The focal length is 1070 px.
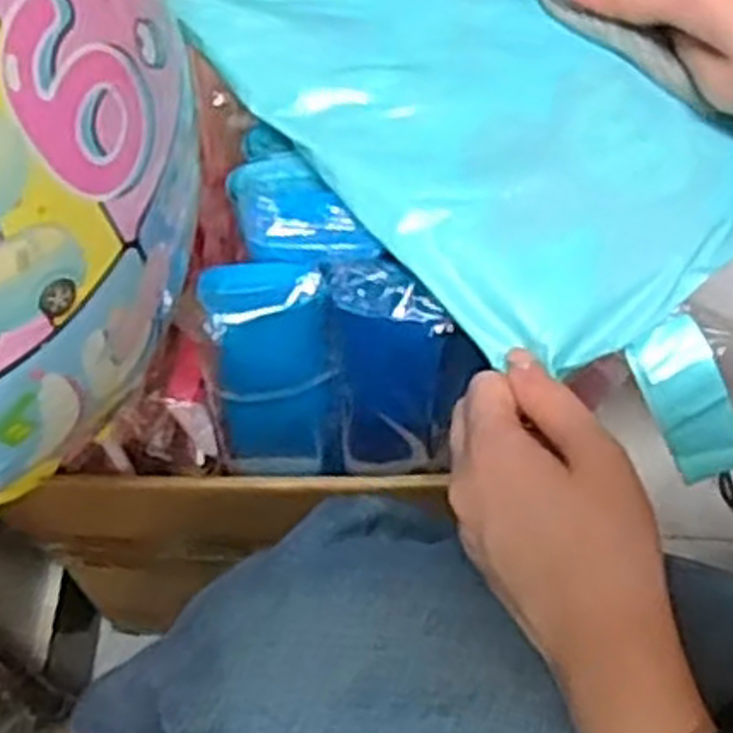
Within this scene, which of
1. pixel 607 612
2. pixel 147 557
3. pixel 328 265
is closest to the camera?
pixel 607 612

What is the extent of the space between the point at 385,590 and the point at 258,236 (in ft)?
0.493

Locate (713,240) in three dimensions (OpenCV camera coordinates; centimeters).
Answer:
(14.2, -5.2, 43.0)

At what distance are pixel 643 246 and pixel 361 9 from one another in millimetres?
166

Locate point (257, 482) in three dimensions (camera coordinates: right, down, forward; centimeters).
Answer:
(-5.7, 6.1, 57.0)

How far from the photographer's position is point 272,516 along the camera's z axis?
0.598m

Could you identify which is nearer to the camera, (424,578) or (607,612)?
(607,612)

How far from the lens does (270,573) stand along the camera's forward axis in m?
0.390

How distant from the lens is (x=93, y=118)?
30.8cm

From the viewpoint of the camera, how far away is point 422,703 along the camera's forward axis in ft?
1.183

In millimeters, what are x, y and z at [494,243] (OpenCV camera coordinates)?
(51, -49, 421)

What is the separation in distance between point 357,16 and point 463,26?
0.154ft

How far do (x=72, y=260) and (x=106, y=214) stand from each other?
0.017 metres

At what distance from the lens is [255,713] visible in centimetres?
36.1

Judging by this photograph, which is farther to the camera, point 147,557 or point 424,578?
point 147,557

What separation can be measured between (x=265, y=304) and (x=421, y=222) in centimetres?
7.2

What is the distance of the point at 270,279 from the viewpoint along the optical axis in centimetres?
44.0

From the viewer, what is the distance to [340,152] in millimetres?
434

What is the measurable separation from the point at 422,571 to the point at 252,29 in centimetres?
23.7

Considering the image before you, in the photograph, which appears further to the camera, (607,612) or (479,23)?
(479,23)

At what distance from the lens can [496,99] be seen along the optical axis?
1.475ft

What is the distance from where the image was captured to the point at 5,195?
0.290 meters

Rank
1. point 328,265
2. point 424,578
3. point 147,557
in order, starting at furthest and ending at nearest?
point 147,557
point 328,265
point 424,578
